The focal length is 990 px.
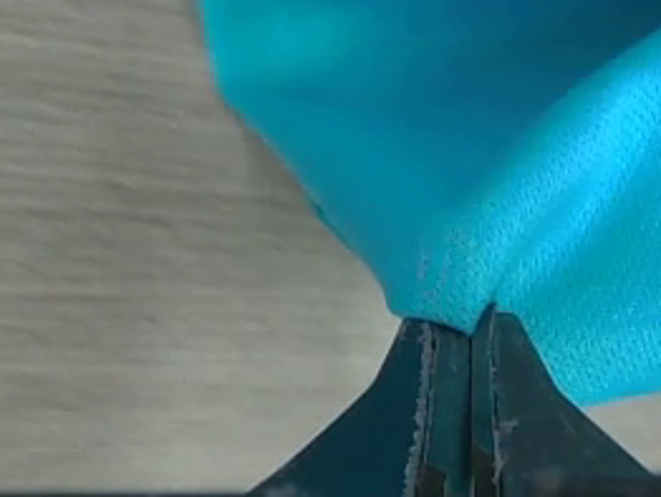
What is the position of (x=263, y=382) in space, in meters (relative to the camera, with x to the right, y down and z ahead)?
(-0.014, 0.029, 0.226)

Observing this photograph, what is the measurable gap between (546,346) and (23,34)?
12.5cm

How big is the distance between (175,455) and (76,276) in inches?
1.74

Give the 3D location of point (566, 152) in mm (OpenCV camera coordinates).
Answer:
(35, -14, 143)

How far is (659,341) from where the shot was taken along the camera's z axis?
146mm

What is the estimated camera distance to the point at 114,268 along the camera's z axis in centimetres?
21.6

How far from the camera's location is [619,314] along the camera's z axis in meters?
0.15

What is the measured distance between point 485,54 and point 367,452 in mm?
140

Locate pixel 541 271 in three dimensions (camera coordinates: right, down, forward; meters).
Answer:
(0.031, 0.003, 0.144)

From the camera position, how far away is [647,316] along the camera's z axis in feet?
0.48

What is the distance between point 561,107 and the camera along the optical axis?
0.15m

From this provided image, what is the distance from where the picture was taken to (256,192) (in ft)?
0.72

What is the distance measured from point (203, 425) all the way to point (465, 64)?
0.10 m

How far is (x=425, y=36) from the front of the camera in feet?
0.70

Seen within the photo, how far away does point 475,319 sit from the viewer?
13.6 centimetres

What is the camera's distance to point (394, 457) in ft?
0.29
